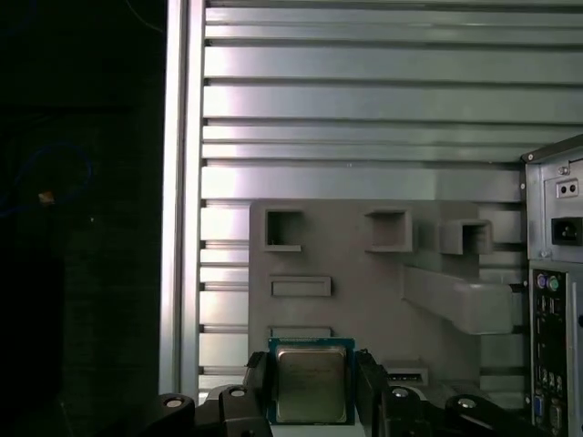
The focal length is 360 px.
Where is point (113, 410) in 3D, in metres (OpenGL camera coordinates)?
(-0.591, -0.620, -1.180)

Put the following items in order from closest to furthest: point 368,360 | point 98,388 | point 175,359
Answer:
1. point 368,360
2. point 175,359
3. point 98,388

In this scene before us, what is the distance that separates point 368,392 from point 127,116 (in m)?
1.307

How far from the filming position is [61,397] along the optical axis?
1.173 meters

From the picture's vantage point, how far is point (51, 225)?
1.206 m

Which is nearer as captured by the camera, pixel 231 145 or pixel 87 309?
pixel 231 145

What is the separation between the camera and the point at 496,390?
344 mm

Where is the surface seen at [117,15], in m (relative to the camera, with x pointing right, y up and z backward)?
(-0.602, 0.714, -1.227)

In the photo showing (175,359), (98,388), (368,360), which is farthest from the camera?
(98,388)

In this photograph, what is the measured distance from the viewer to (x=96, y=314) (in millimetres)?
1189

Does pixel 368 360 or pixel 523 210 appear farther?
pixel 523 210

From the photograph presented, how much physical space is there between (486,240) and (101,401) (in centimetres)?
131.6

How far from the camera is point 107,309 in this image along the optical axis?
1.189 meters

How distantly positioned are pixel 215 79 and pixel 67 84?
3.754 ft

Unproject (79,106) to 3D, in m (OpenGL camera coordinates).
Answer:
(-0.721, 0.395, -1.212)

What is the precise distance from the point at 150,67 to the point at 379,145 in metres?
1.132

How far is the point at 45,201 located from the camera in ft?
3.959

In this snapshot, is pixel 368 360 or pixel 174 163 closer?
pixel 368 360

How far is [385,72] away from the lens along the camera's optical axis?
1.166 ft

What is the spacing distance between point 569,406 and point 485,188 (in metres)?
0.197

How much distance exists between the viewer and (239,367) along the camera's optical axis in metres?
0.342

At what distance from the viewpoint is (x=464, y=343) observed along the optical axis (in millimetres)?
339

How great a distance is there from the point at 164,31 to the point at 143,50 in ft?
0.320
